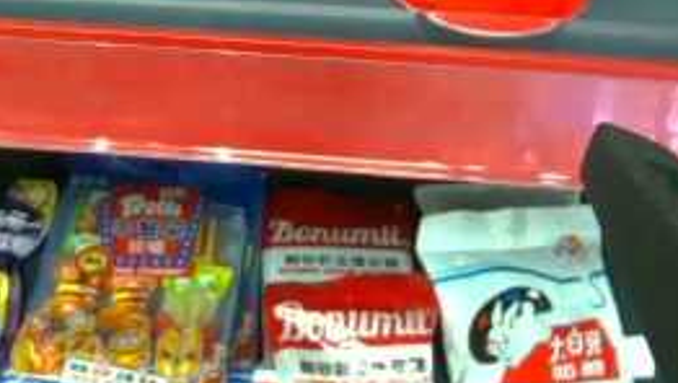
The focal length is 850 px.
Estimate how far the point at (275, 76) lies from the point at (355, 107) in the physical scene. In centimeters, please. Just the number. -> 2.5
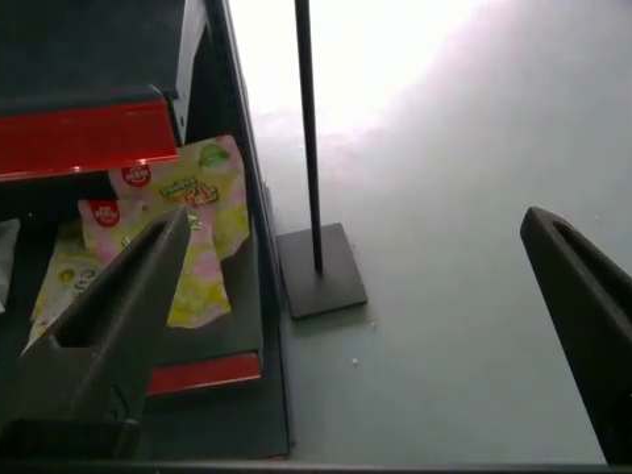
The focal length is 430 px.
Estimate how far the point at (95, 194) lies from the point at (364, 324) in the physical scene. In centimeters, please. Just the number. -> 69.3
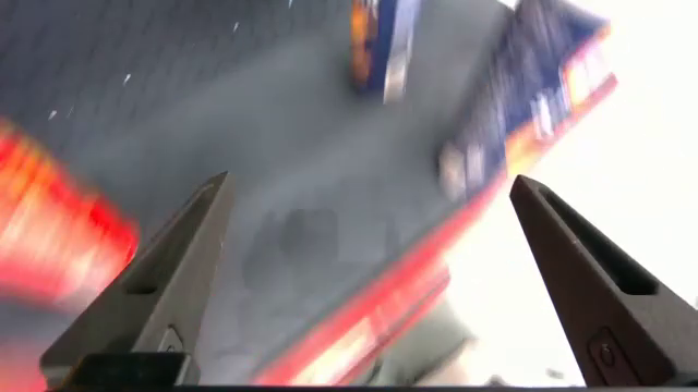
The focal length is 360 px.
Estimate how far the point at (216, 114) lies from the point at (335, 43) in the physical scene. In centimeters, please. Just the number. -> 17.5
